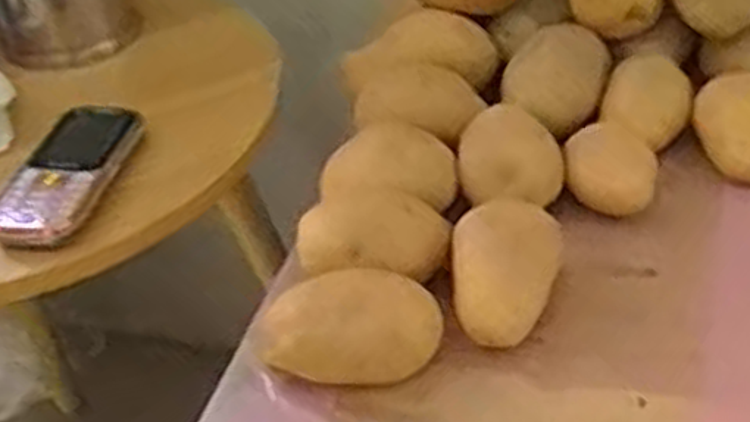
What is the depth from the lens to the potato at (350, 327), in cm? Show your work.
Edge pixels: (260, 327), (444, 327)
Real size across the view ≈ 9.4 cm
Size in the image = 444 - 260 = 184 px
Focal length ≈ 1020 px
Distance from the camera = focal length × real size / size in the image = 1020 × 9.4 / 184 = 52.1 cm
